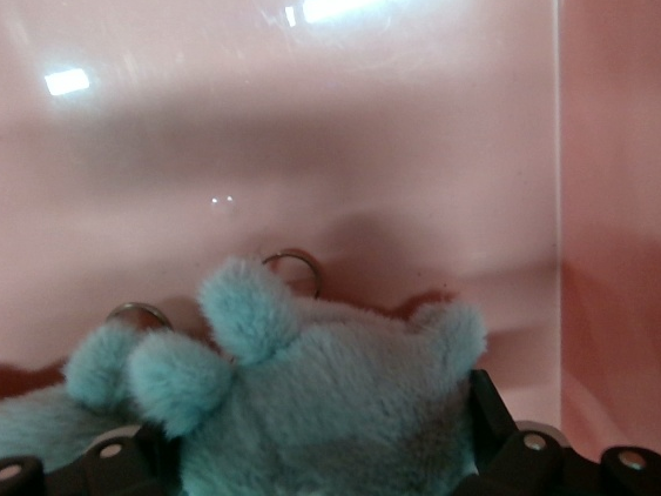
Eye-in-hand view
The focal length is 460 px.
How long is a straight line from the fingertips to the teal plush toy at pixel (325, 396)?
Approximately 47 millimetres
